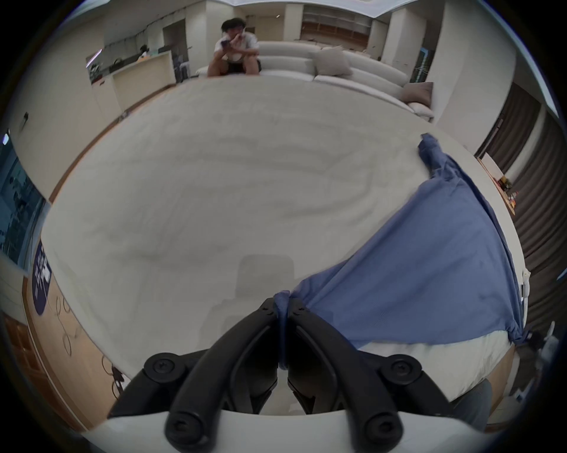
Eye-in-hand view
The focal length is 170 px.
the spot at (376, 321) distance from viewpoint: 12.4 cm
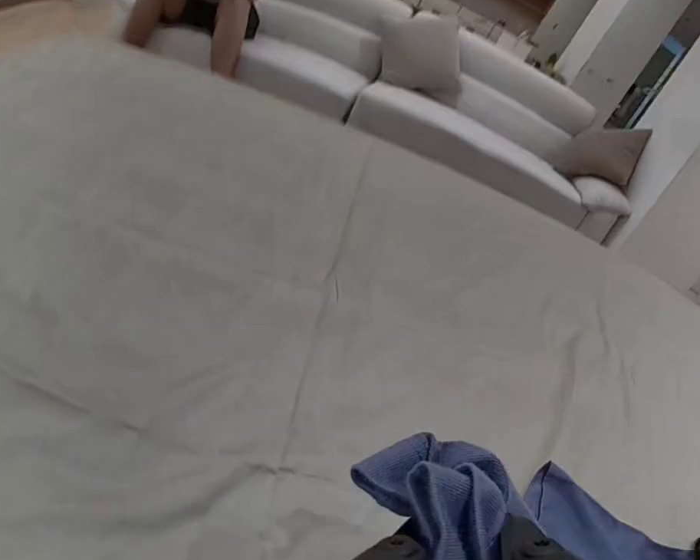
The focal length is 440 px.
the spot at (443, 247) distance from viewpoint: 65.8 cm
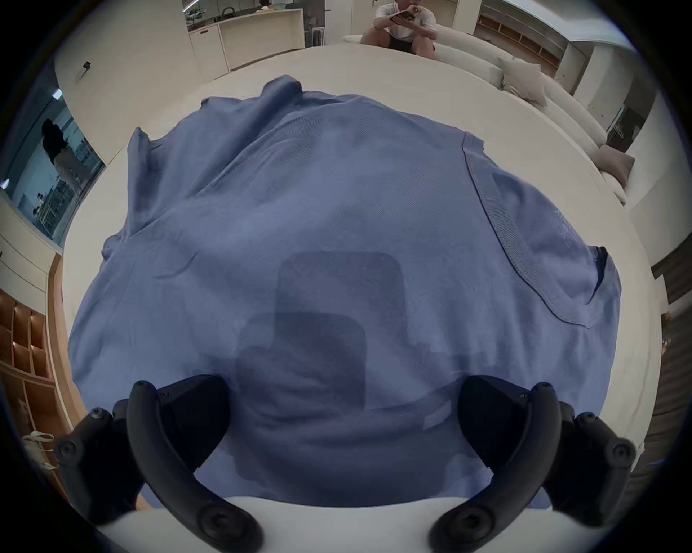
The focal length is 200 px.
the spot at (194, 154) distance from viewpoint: 13.7 cm
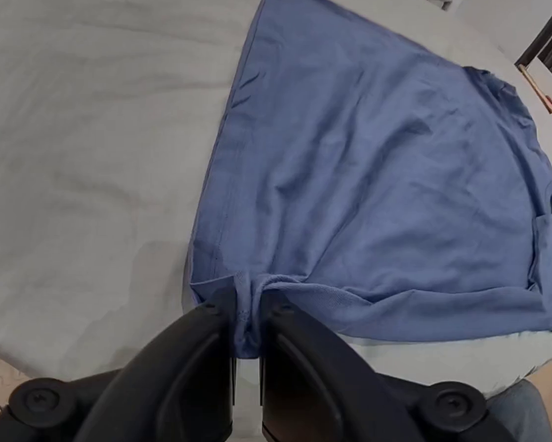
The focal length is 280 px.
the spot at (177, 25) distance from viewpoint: 25.3 cm
